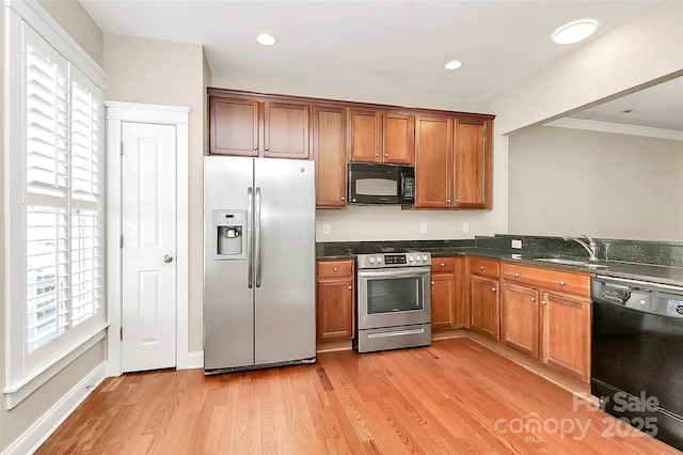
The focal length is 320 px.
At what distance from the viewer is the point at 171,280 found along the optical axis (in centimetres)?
265

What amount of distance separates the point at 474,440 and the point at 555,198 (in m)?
3.68

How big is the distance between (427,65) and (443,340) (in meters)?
2.81

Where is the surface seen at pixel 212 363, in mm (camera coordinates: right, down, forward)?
(-1038, 1098, 2600)

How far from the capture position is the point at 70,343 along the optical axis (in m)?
2.07

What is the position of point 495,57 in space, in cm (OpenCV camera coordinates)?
(138, -153, 289)

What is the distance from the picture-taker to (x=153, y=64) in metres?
2.61

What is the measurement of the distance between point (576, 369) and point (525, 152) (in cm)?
285

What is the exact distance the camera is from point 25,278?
167cm

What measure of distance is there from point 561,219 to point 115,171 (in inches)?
202

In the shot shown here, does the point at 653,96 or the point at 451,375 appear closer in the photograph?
the point at 451,375

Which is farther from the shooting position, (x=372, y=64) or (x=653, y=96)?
(x=653, y=96)

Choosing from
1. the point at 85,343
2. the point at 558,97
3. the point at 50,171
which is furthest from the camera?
the point at 558,97

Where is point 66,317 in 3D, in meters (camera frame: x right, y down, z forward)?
(-1.73, 0.57, 2.03)

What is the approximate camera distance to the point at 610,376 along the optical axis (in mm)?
2061

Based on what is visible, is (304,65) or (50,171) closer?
(50,171)

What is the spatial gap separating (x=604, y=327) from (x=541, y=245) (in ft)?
4.31

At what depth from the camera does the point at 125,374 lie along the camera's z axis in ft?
8.52

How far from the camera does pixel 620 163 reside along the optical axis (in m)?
4.70

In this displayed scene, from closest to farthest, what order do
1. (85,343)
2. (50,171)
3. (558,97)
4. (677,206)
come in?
(50,171), (85,343), (558,97), (677,206)

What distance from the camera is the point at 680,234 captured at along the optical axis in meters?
4.91

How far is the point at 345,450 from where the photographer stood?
5.65ft

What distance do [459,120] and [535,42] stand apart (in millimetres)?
1169
